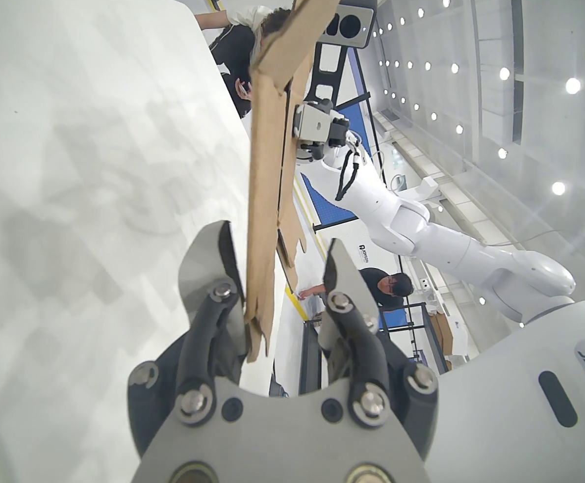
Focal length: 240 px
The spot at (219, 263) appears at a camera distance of ten centimetres.
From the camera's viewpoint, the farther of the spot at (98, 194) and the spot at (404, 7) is the spot at (404, 7).
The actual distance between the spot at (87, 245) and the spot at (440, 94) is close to six hundred forty-nine centimetres.
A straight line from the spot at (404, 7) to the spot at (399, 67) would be one hundred twenty centimetres long.
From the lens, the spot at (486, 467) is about twenty-eight centimetres away.
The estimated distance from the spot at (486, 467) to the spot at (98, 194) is fifty-six centimetres.
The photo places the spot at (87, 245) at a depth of eighteen centimetres.
